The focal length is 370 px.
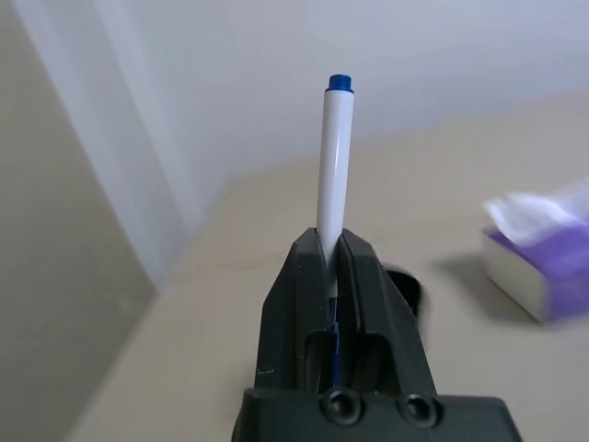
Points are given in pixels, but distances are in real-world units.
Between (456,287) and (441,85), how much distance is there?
66.8 cm

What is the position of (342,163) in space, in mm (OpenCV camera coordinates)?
(16, -20, 117)

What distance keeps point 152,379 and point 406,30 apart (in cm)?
87.3

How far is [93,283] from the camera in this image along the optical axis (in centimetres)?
87.1

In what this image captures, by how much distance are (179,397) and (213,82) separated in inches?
30.31

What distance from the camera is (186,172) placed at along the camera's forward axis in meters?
1.022

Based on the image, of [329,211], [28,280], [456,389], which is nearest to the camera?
[329,211]

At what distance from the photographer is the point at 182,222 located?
1087 mm

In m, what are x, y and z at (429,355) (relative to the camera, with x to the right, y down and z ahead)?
(0.124, 0.120, 0.331)

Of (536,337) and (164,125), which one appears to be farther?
(164,125)

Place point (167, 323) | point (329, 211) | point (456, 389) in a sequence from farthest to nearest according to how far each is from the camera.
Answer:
1. point (167, 323)
2. point (456, 389)
3. point (329, 211)

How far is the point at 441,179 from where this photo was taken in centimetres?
64.9

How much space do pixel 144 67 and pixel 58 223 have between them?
43.3 cm

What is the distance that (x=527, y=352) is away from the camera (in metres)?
0.305

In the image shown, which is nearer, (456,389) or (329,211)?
(329,211)

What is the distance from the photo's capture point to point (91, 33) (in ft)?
2.728

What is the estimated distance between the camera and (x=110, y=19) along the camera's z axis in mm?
849

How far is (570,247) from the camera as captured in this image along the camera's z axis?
0.309m

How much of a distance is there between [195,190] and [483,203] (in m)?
0.761

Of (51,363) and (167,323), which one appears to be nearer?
(167,323)

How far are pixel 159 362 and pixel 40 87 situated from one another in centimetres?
71.3

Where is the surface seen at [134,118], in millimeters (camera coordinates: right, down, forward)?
(-416, -277, 945)

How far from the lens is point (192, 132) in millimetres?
974
